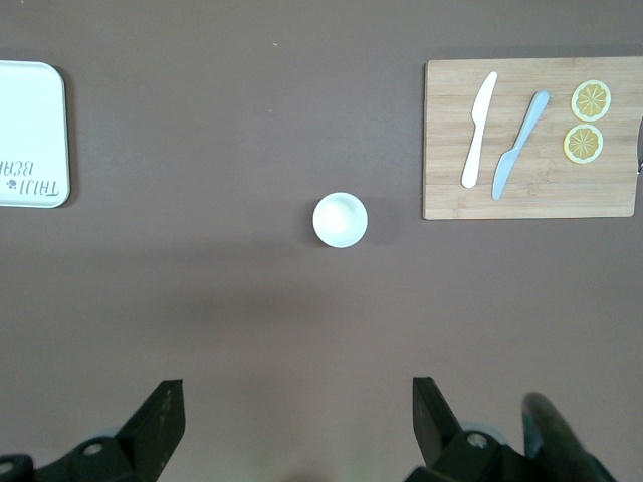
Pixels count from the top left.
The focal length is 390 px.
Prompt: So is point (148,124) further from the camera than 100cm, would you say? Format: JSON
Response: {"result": false}

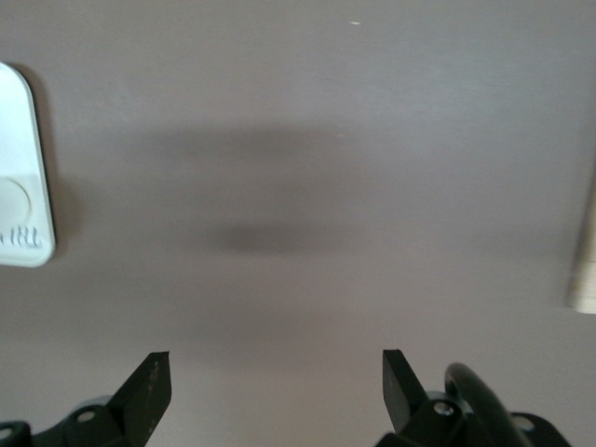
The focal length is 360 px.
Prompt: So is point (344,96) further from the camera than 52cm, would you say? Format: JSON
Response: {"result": false}

